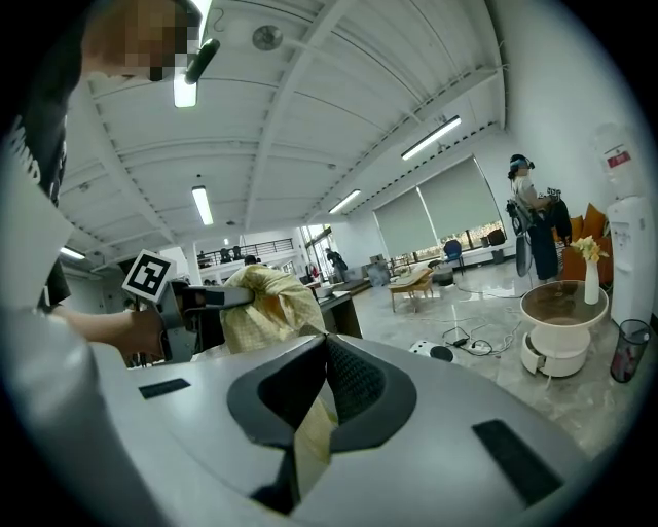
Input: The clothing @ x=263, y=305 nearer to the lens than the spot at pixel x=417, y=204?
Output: yes
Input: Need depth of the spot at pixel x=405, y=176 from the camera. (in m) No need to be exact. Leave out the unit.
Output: 3.7
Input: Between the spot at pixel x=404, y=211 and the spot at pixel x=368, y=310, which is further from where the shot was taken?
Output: spot at pixel x=404, y=211
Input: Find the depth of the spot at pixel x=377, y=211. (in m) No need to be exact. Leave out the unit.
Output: 4.6
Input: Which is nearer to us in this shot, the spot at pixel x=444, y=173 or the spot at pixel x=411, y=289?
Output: spot at pixel x=411, y=289
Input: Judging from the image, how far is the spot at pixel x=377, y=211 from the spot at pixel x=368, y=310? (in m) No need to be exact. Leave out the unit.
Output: 3.1
